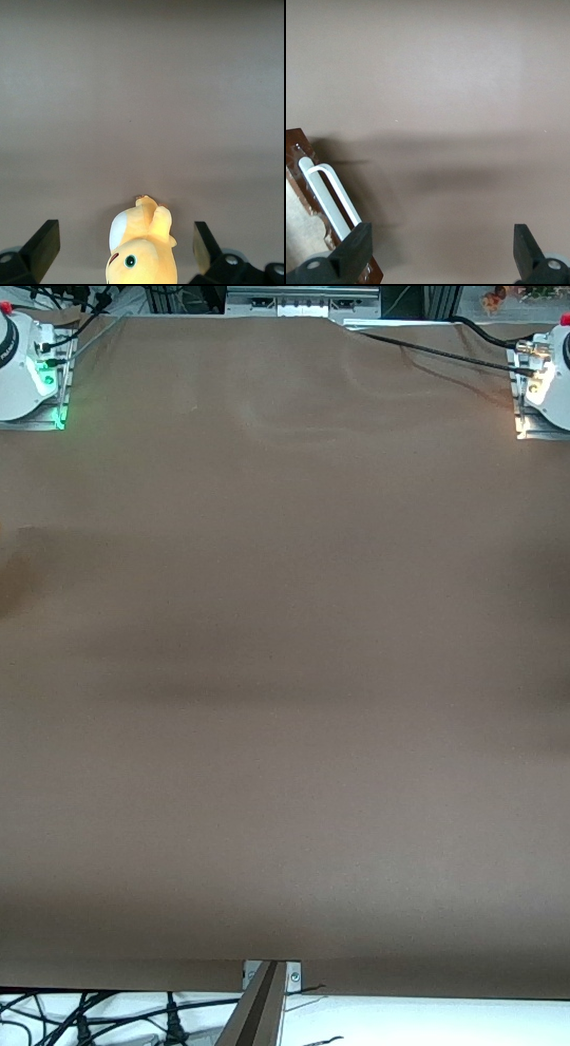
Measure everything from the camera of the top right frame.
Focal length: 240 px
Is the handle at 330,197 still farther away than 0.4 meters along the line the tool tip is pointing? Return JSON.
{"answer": false}
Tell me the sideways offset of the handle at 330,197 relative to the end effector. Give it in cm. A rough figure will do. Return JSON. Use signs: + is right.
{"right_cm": -19}
